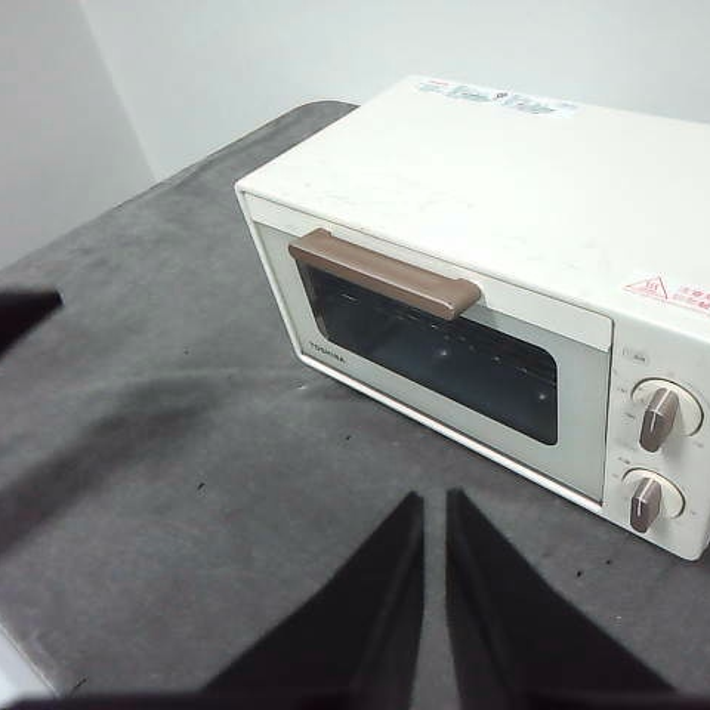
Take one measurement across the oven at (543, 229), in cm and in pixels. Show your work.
True span ≈ 26.6 cm
Opposite edges: (440, 432), (605, 109)
Span in the image = √((605 - 440)² + (432 - 109)²) = 363 px
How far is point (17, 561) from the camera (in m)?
0.507
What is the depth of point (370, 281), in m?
0.403
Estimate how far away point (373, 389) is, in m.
0.567
